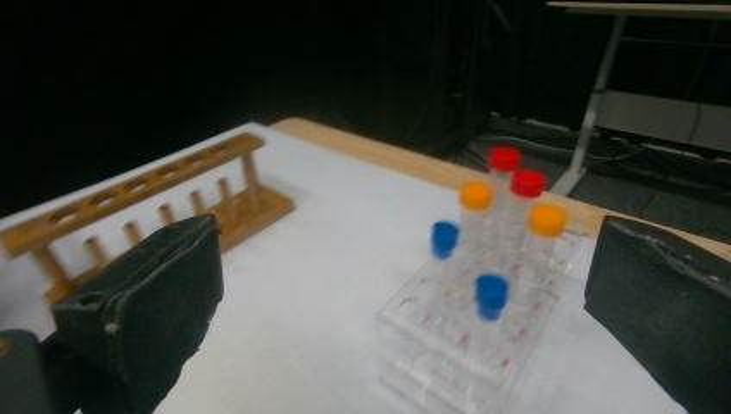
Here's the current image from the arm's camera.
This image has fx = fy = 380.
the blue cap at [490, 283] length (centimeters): 2
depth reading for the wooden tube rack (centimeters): 43
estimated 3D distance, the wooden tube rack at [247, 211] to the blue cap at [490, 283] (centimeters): 31
